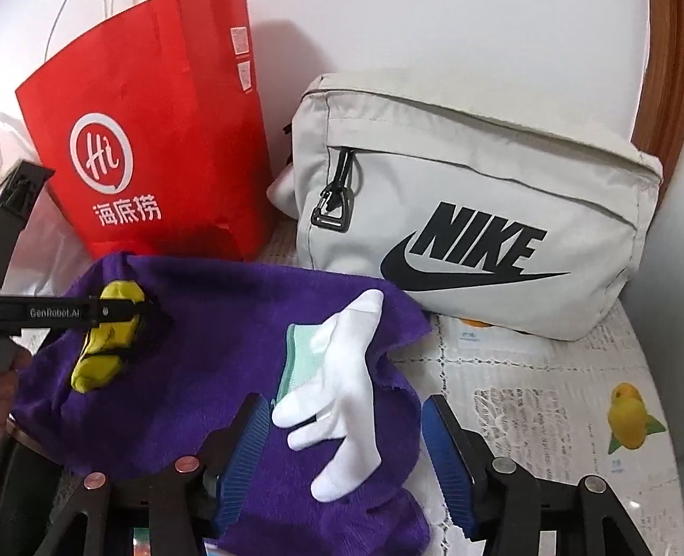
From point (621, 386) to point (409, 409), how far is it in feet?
0.71

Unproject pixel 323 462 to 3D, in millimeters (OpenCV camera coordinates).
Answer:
(-12, 114, 180)

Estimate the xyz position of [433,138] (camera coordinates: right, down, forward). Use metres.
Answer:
(0.063, -0.099, 0.210)

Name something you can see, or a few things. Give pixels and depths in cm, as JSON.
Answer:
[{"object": "glove", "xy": [339, 397], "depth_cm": 16.6}, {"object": "pouch", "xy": [110, 333], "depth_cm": 23.3}, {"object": "Nike bag", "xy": [472, 210], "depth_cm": 21.1}, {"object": "red bag", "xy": [152, 141], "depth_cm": 21.6}, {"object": "towel", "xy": [232, 328], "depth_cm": 26.7}]

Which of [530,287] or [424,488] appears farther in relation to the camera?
[530,287]

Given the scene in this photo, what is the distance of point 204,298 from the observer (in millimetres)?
290

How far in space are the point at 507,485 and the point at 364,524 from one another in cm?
10.2

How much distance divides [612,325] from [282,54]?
443 mm

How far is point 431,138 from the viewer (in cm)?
21.0

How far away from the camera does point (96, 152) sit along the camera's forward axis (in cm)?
21.9

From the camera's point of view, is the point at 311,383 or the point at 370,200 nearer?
the point at 311,383

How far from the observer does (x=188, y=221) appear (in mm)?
269

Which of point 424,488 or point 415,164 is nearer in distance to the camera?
point 424,488

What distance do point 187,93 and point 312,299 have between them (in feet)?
0.63

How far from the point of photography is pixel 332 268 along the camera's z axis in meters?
0.27

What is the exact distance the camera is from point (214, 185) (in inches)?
9.77

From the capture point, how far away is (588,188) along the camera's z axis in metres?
0.19

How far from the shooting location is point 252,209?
0.31 meters
